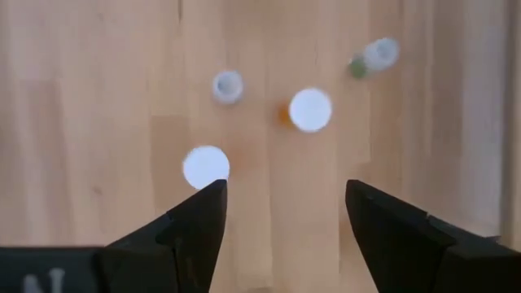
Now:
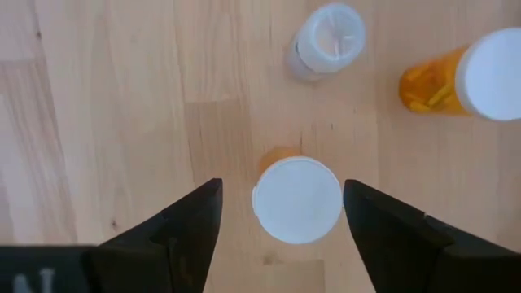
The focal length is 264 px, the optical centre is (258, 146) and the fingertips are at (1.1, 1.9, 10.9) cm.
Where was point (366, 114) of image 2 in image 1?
[260, 126]
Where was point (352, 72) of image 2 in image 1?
[249, 100]
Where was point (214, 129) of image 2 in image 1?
[168, 132]
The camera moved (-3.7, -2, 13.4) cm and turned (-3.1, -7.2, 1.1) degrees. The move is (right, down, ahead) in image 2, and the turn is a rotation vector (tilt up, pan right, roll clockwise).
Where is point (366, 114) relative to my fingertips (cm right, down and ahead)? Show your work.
In image 1: (260, 126)
Lens distortion: small
Corrected for the turn = (260, 126) rotated by (3.1, 7.2, -1.1) degrees = (293, 111)
Parallax in x = 293 − 366 = -73 px
Pixels from centre = 293 − 258 = 35 px
Depth = (focal length × move right − pixels from centre × move ahead) / parallax = (264 × (-3.7) − 35 × 13.4) / (-73) = (-976.8 − 469) / (-73) = -1445.8 / (-73) = 19.8 cm
Right of the camera = (x − centre x) × depth / focal length = (366 − 258) × 19.8 / 264 = 8.1 cm
Down from the camera = (y − centre y) × depth / focal length = (114 − 146) × 19.8 / 264 = -2.4 cm
From the fingertips = (right, down, depth) − fingertips = (8.1, -2.4, 19.8) − (1.1, 1.9, 10.9) = (7.0, -4.3, 8.9) cm
Would the fingertips close on that exact spot? no
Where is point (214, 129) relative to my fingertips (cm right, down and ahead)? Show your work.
In image 1: (168, 132)
Lens distortion: small, but the shift is too small to rely on once the turn is undone
Estimated depth ≈ 19.3 cm
Right of the camera = (x − centre x) × depth / focal length = (214 − 258) × 19.3 / 264 = -3.2 cm
Down from the camera = (y − centre y) × depth / focal length = (129 − 146) × 19.3 / 264 = -1.2 cm
From the fingertips = (right, down, depth) − fingertips = (-3.2, -1.2, 19.3) − (1.1, 1.9, 10.9) = (-4.3, -3.1, 8.4) cm
Would the fingertips close on that exact spot? no
